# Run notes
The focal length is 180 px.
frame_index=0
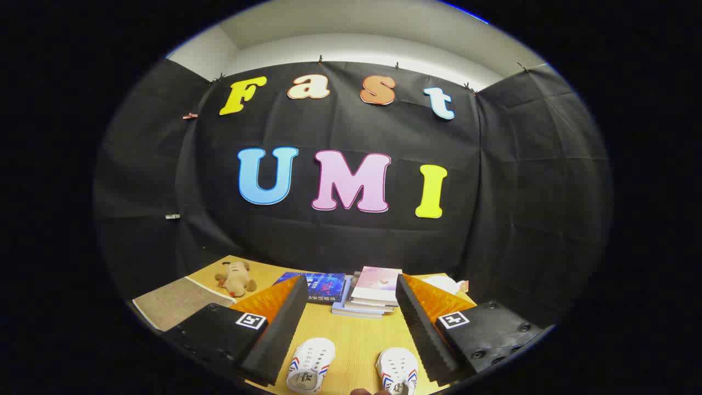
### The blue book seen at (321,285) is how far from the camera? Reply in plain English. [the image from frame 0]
The depth of the blue book seen at (321,285) is 573mm.

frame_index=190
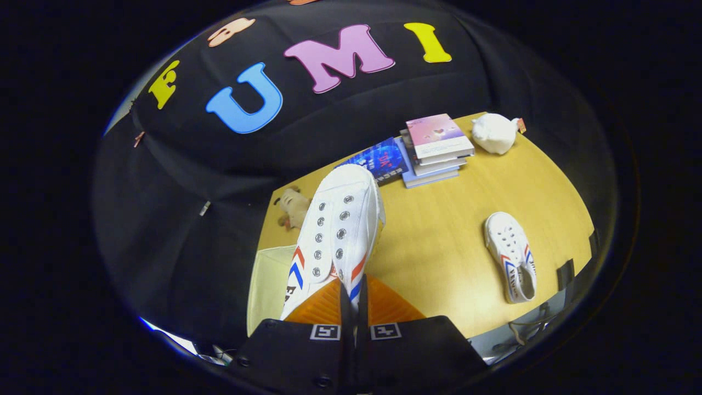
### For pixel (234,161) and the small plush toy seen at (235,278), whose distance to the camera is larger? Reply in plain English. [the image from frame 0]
Comparing the small plush toy seen at (235,278) and pixel (234,161), the more distant object is pixel (234,161).

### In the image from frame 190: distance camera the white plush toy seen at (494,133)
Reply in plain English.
The camera sees the white plush toy seen at (494,133) at a depth of 361mm.

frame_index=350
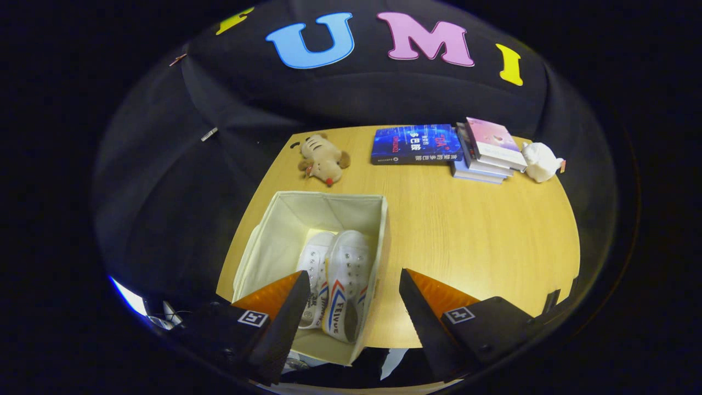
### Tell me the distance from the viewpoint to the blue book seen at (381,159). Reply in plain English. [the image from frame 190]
The camera is separated from the blue book seen at (381,159) by 556mm.

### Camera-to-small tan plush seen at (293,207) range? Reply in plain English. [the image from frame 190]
Along the camera's viewing axis, the small tan plush seen at (293,207) is 603mm out.

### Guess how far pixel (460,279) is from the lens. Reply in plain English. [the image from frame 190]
The image puts pixel (460,279) at a depth of 296mm.

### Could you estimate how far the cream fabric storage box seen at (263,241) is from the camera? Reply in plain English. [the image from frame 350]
From the lens, the cream fabric storage box seen at (263,241) is about 266mm away.

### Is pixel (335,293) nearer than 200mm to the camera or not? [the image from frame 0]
no

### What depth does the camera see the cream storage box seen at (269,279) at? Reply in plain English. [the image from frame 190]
The depth at the cream storage box seen at (269,279) is 364mm.

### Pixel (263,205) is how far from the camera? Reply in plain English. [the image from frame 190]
The z-distance from the camera to pixel (263,205) is 1052mm.

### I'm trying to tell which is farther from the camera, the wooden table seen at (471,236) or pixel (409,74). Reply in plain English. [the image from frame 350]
Of the wooden table seen at (471,236) and pixel (409,74), the one with the larger depth is pixel (409,74).

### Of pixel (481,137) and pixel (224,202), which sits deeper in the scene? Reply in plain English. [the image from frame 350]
Of pixel (481,137) and pixel (224,202), the more distant from the viewpoint is pixel (224,202).

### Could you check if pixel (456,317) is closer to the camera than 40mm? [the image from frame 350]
no

